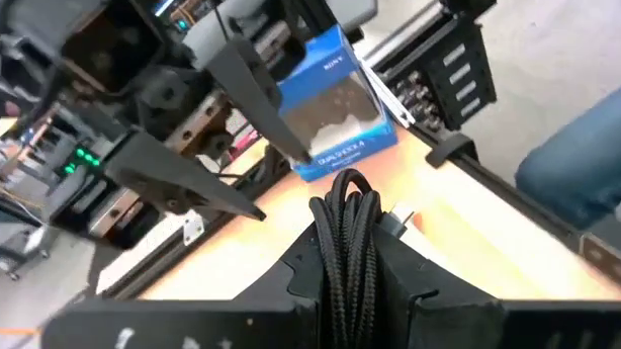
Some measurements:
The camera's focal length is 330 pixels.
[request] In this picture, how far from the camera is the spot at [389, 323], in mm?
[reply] about 72 millimeters
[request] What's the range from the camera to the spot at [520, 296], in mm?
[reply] about 297 millimeters
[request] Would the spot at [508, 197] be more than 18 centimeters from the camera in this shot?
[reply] yes
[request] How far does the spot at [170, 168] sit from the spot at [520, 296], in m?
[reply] about 0.317 meters
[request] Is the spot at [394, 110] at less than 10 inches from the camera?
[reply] no
